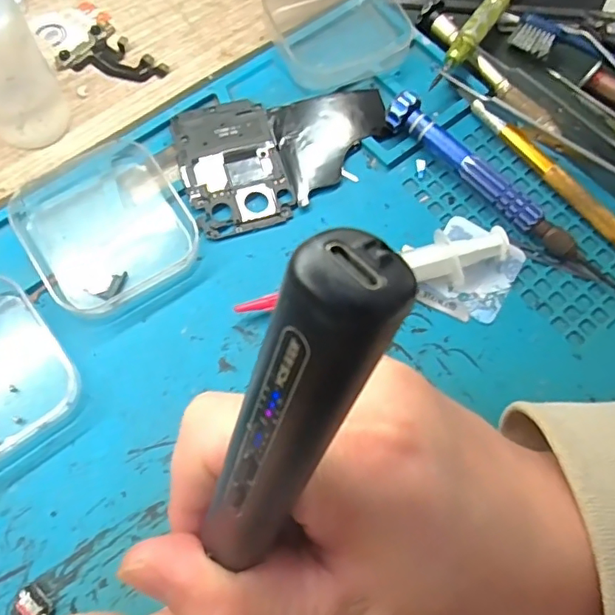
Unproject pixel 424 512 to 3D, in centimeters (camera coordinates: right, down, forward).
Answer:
(2.6, 4.6, 12.5)

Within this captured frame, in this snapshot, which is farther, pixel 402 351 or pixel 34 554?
pixel 402 351

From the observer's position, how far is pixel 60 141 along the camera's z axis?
0.260 metres

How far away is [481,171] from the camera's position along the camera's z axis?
24.1cm

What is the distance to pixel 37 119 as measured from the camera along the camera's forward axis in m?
0.242

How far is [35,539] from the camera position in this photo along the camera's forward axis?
190mm

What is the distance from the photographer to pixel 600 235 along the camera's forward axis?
0.802ft

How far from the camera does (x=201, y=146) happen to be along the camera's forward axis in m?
0.249

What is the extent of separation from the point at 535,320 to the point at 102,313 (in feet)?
0.584

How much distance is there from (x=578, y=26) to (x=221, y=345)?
24.6cm

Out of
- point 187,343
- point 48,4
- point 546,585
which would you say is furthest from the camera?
point 48,4

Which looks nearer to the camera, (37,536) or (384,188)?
(37,536)

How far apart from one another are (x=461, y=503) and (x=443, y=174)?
167 mm

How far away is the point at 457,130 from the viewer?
26.7cm

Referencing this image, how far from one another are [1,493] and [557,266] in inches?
9.32

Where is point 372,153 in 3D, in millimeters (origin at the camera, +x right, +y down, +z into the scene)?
(30, -72, 255)

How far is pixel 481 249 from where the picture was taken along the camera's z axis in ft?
0.754

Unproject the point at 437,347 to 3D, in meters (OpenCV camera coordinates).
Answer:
(0.052, 0.016, 0.225)

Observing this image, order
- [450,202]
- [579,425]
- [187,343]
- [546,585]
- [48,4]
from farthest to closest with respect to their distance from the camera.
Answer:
[48,4] → [450,202] → [187,343] → [579,425] → [546,585]

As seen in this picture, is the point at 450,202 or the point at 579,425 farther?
the point at 450,202

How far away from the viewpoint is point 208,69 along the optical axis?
0.279 metres

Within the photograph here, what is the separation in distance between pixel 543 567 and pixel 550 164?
17.6 cm

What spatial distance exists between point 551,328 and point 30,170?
9.56 inches
